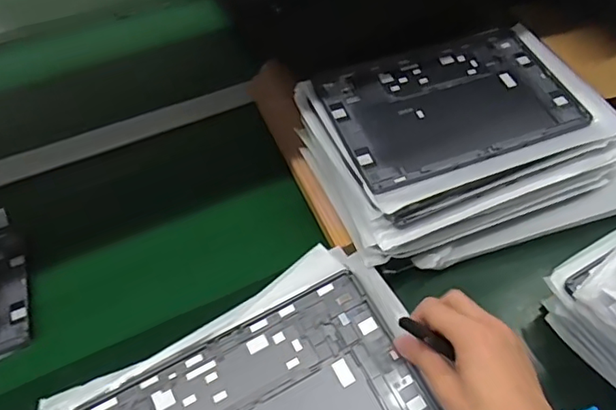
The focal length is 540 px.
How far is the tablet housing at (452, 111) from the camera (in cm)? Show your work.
Edges: (339, 139), (554, 74)
Physical span ≈ 24.0 cm
Span in pixels = sqrt((554 - 339)^2 + (139 - 74)^2) = 225 px
Distance = focal length * physical span / span in pixels = 540 * 24.0 / 225 = 57.6 cm
